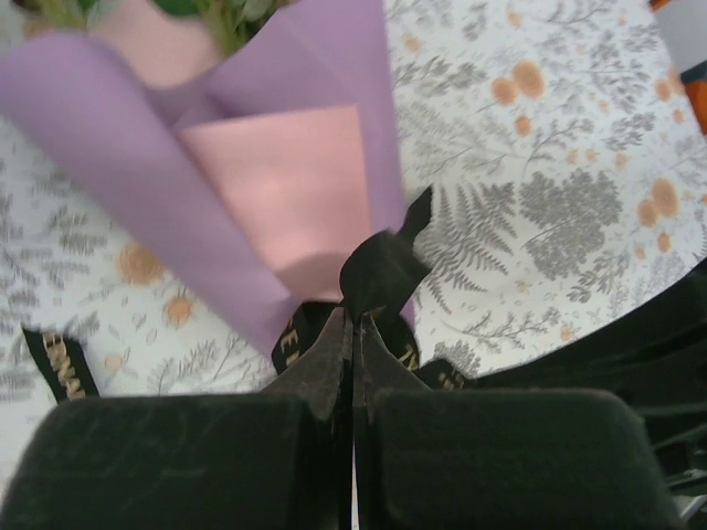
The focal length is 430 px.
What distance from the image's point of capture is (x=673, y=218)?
19.46 inches

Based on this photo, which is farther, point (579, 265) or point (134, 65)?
point (579, 265)

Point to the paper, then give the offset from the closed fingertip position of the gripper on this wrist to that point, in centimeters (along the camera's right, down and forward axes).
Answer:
(133,144), offset (-11.1, -8.1, 7.0)

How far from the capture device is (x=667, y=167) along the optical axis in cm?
50.6

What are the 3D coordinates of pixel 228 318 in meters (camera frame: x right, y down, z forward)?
(-0.073, 0.032, 0.260)

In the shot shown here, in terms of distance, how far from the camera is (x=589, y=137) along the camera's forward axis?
0.46 meters

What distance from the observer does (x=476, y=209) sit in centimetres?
38.7

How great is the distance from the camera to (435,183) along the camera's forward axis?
1.227 ft

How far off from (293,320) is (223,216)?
0.07 m

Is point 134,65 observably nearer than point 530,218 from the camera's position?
Yes

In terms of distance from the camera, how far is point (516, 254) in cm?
39.6

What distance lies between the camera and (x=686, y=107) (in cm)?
53.9

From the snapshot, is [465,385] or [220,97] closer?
[465,385]

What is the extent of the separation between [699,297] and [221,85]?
0.924ft

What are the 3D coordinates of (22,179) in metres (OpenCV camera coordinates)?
(-0.198, -0.052, 0.259)

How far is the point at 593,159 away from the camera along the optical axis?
45.8cm

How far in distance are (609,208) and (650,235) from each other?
0.216ft

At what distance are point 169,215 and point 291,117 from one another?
0.280ft
